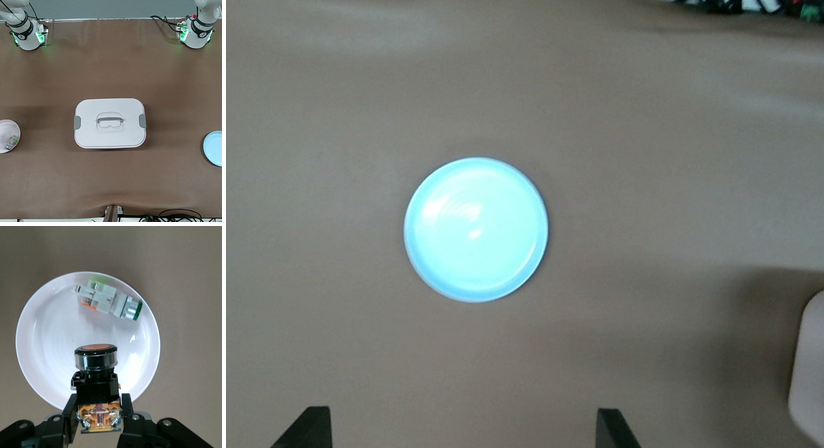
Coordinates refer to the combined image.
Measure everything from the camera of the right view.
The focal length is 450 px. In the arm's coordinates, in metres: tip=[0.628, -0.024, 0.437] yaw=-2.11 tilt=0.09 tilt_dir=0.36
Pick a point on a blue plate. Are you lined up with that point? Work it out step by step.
Blue plate: at (478, 229)
Spot straight below the gripper: (507, 300)
Offset right in the image ≈ -0.037 m
Offset up in the image ≈ 0.093 m
Image right, in the arm's axes = (cos(yaw), sin(yaw)) = (cos(-2.11), sin(-2.11)) = (-0.513, -0.858)
Image up, in the arm's axes = (-sin(yaw), cos(yaw)) = (0.858, -0.513)
Move = offset right × image right + offset up × image up = -0.037 × (-0.513, -0.858) + 0.093 × (0.858, -0.513) = (0.099, -0.016) m
New position = tip + move = (0.628, -0.024) + (0.099, -0.016) = (0.727, -0.040) m
Length of the move = √(0.099² + (-0.016)²) = 0.100 m
Lined up (within 0.02 m)? 0.100 ≥ 0.02, so no
